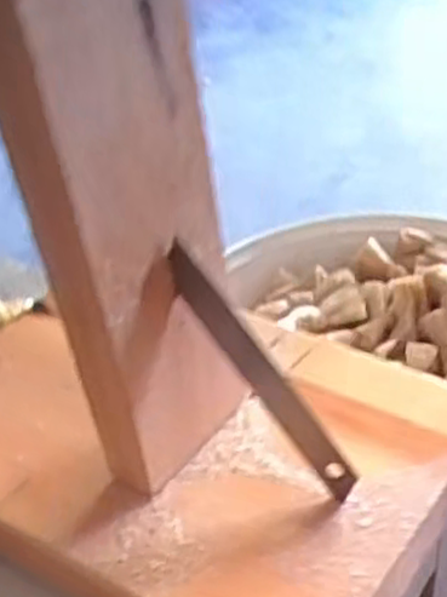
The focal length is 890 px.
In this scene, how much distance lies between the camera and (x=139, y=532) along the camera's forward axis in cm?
29.7

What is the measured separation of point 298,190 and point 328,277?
75.7 centimetres

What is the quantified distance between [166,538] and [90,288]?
91 mm

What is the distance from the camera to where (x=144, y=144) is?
0.855 feet

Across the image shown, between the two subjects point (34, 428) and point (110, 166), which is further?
point (34, 428)

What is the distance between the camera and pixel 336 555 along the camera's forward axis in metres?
0.280

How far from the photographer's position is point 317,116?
1.610 m

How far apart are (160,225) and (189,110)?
0.035 meters

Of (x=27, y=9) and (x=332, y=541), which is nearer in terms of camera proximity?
(x=27, y=9)

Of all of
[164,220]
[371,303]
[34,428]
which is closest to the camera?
[164,220]

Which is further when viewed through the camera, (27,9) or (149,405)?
(149,405)

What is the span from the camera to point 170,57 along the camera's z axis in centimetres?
25.9

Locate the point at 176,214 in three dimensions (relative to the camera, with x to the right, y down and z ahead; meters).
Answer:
(-0.014, -0.025, 0.280)

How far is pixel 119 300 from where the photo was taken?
0.266 meters

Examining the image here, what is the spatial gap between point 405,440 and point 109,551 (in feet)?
0.368

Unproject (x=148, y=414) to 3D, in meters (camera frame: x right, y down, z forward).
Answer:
(-0.024, 0.038, 0.292)

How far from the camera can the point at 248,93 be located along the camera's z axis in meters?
1.666

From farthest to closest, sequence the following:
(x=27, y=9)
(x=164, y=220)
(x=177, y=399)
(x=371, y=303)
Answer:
(x=371, y=303), (x=177, y=399), (x=164, y=220), (x=27, y=9)

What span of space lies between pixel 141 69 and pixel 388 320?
1.369 ft

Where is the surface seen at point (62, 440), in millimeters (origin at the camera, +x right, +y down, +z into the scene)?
(-61, 54, 342)

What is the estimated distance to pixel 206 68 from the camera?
5.578 ft

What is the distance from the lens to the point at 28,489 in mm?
322

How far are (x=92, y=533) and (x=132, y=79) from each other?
0.148 m
